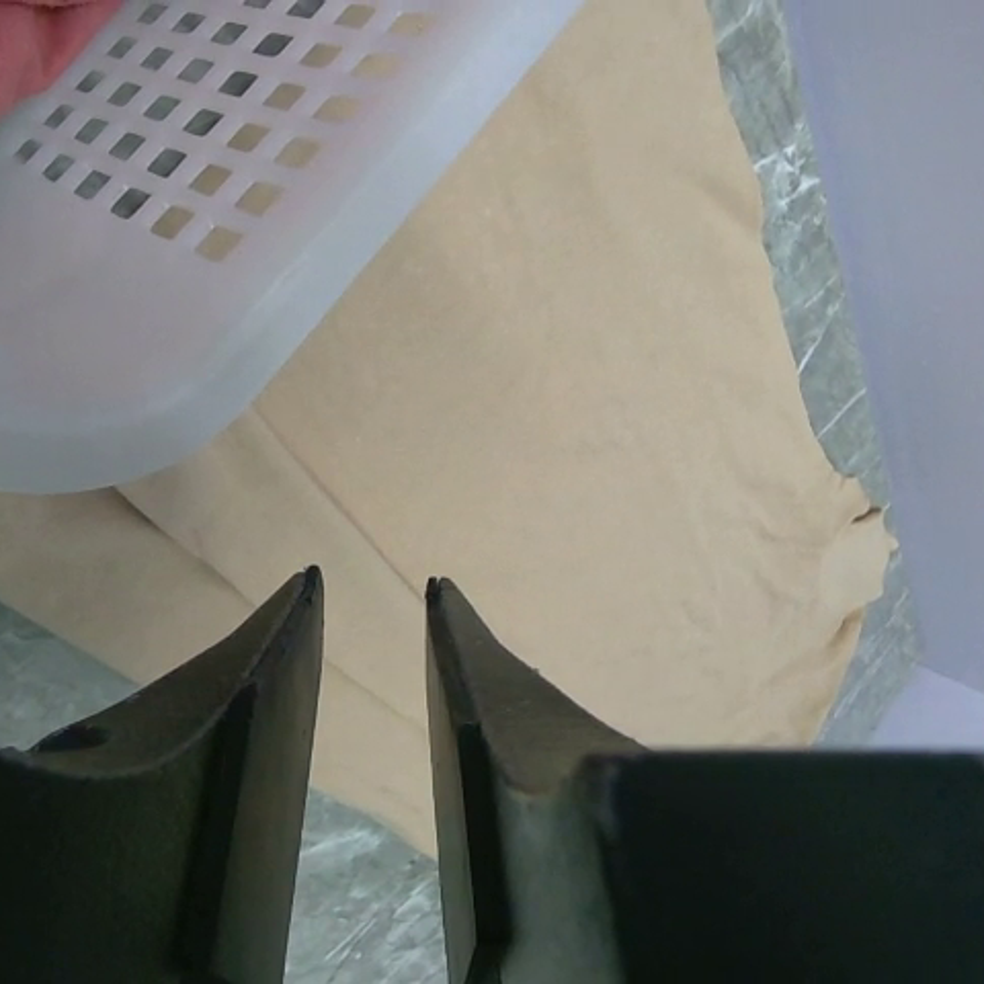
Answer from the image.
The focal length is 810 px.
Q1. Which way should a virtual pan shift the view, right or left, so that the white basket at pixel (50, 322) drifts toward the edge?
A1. right

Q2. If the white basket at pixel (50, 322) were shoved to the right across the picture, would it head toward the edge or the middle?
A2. the middle

